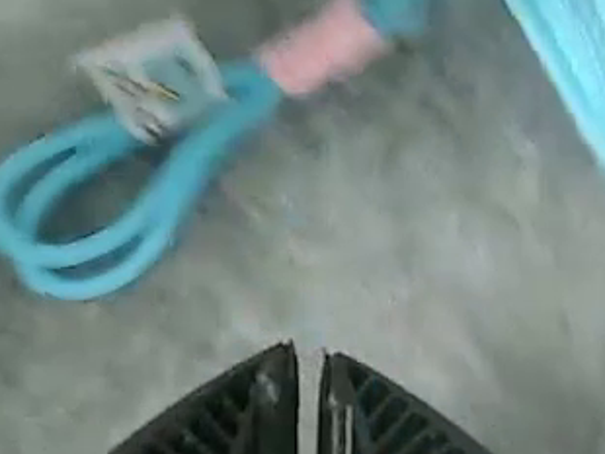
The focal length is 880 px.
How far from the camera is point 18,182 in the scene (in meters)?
0.24

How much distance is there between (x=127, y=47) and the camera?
0.26 m

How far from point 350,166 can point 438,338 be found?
5.7 cm

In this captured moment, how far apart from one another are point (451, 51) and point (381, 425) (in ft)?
0.57

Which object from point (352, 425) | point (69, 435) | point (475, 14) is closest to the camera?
point (352, 425)

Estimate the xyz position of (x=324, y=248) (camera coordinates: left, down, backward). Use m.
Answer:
(-0.007, 0.006, -0.255)

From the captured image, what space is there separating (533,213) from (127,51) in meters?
0.13

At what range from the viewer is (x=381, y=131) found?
26.2cm

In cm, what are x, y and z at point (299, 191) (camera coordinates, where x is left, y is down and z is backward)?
(0.1, -1.0, -25.6)

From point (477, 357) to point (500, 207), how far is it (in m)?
0.05

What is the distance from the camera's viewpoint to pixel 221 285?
250 millimetres

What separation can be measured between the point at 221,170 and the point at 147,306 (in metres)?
0.04

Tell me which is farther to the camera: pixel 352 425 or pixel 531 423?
pixel 531 423

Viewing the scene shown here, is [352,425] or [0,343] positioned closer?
[352,425]

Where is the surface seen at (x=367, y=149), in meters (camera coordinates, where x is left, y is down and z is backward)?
(-0.019, -0.023, -0.261)

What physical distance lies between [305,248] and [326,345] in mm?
29

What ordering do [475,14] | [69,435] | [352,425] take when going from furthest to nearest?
[475,14] > [69,435] > [352,425]

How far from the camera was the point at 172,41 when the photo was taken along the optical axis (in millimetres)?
257

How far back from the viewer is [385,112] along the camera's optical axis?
0.26 metres

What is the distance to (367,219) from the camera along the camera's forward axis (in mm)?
258

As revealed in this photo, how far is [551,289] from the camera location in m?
0.26

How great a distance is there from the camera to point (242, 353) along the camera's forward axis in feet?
0.81
